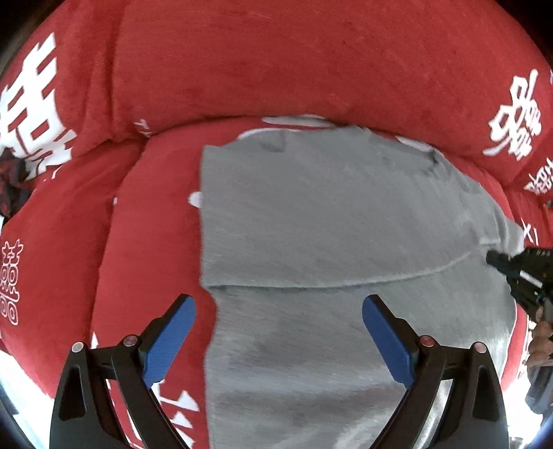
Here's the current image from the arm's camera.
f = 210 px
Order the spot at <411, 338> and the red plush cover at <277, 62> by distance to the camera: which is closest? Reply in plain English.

The spot at <411, 338>, by the look of it.

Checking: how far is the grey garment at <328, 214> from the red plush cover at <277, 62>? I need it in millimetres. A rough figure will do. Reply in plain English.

They're about 159 mm apart.

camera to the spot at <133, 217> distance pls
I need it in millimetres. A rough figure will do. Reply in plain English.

Estimated at 205 mm.

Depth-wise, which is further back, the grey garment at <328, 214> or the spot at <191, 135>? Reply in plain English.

My answer is the spot at <191, 135>.

